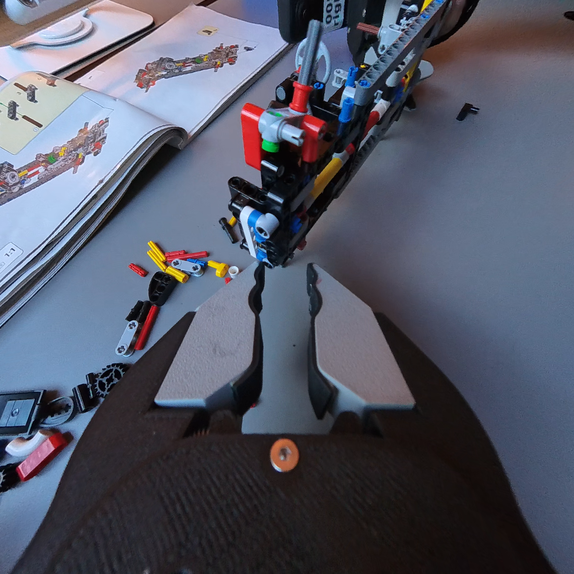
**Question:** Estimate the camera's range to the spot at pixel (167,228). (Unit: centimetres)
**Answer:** 20.8 cm

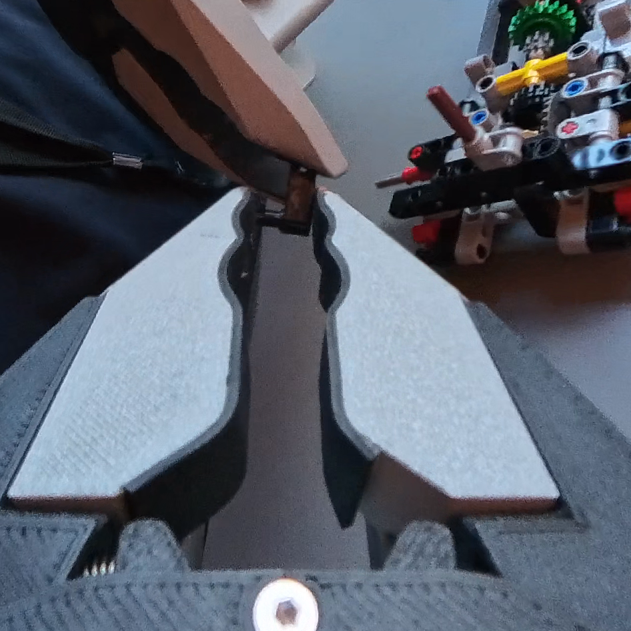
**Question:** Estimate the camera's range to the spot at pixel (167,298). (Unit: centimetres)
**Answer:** 9.4 cm

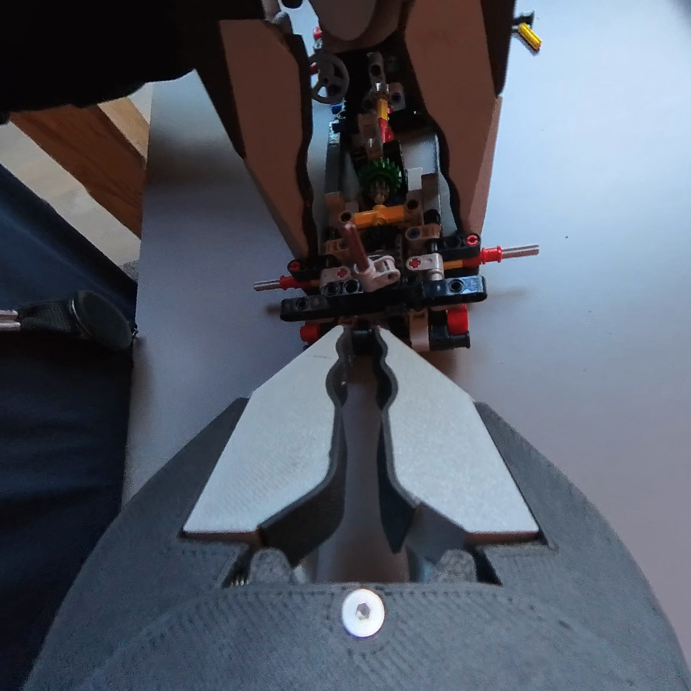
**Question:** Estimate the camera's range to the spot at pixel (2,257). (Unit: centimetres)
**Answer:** 16.5 cm

